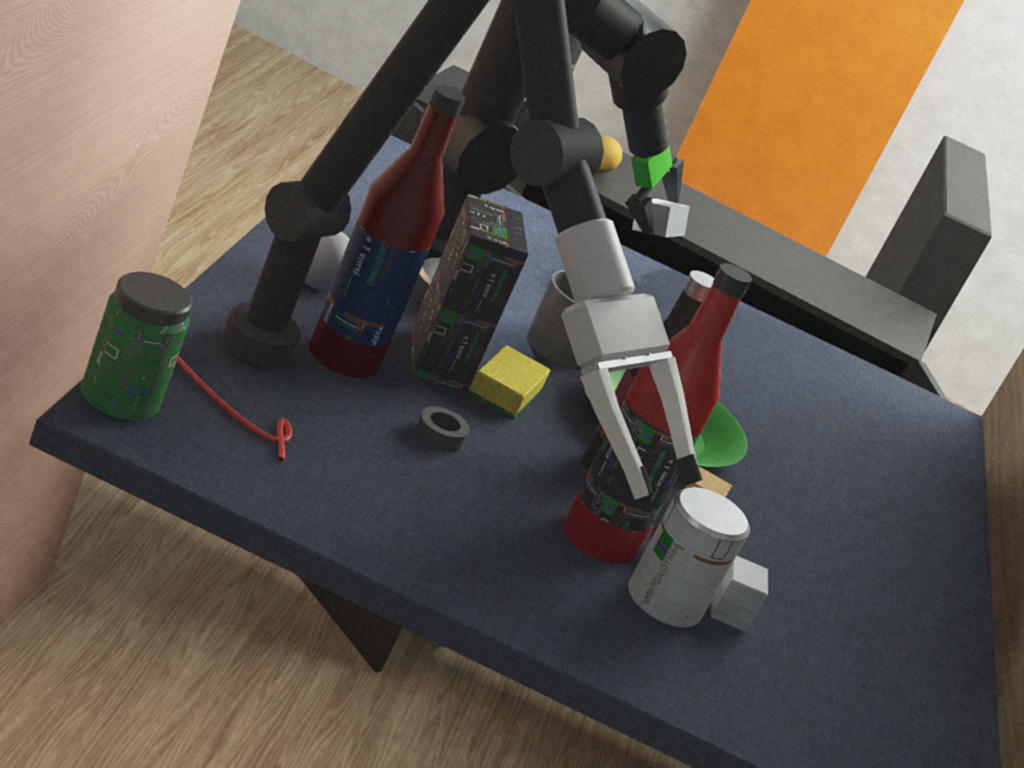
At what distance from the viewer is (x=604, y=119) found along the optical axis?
189.39 inches

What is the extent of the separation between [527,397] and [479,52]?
1.341ft

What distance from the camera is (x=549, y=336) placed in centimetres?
190.2

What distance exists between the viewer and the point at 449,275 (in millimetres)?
1728

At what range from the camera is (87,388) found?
1487mm

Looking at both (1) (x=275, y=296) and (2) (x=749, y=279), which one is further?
(1) (x=275, y=296)

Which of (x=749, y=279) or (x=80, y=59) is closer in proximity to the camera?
(x=749, y=279)

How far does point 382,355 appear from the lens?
5.639 feet

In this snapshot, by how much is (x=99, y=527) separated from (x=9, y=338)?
0.908 metres

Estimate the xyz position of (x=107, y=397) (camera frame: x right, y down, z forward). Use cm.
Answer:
(-34.7, 1.2, 147.6)

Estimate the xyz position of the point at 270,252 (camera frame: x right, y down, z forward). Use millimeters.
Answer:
(-228, -124, 1623)

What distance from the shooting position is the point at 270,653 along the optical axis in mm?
2759

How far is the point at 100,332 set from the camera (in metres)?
1.468

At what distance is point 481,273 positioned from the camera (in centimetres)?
170.6

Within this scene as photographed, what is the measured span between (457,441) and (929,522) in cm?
60.1

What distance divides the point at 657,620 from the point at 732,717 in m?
0.119
